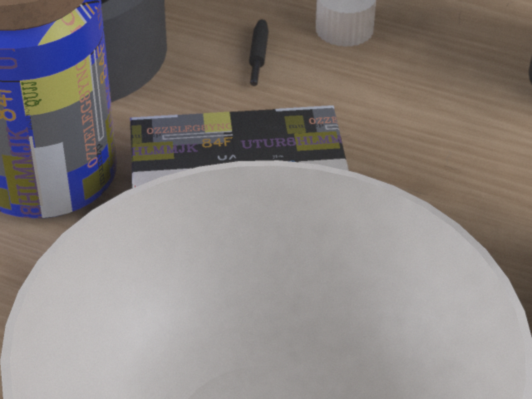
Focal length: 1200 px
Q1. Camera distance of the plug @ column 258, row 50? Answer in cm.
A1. 60.5

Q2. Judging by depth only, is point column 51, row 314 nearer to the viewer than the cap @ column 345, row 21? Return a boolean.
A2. True

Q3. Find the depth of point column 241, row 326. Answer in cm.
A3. 47.1

